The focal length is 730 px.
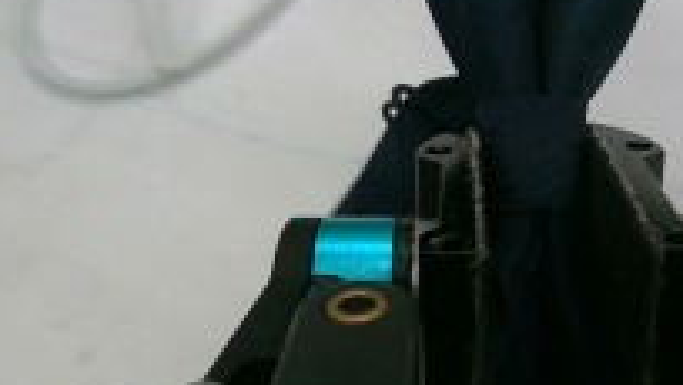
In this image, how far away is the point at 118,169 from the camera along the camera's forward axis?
24.6cm

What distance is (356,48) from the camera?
0.226 metres

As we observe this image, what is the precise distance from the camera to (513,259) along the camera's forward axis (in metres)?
0.095

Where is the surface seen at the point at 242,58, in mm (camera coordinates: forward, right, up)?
(245, -31, 44)

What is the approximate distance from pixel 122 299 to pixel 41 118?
89 millimetres

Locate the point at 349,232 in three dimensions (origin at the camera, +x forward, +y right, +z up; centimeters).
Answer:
(8.8, 0.1, -0.5)

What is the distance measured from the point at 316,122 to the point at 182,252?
0.053 m

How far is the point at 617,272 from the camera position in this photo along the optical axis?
84 mm

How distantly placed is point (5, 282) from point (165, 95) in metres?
0.076

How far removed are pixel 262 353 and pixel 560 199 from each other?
4.9 centimetres

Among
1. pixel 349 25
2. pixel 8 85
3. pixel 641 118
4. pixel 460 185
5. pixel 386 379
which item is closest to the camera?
pixel 386 379

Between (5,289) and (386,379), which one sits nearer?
(386,379)

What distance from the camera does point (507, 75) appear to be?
0.097 metres

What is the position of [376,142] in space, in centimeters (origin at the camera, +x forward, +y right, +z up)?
(20.7, 1.1, 1.4)

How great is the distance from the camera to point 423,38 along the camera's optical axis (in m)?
0.216

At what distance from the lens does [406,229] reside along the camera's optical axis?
3.39 inches

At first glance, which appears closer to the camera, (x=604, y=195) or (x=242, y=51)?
(x=604, y=195)

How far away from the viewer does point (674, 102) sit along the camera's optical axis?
6.75 inches

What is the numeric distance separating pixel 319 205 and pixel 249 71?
0.060 metres

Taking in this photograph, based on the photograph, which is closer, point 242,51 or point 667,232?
point 667,232

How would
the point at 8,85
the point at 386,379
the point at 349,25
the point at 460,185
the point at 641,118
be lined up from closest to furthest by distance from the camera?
the point at 386,379
the point at 460,185
the point at 641,118
the point at 349,25
the point at 8,85

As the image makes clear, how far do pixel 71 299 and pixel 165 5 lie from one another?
4.36 inches

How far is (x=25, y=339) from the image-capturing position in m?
0.230
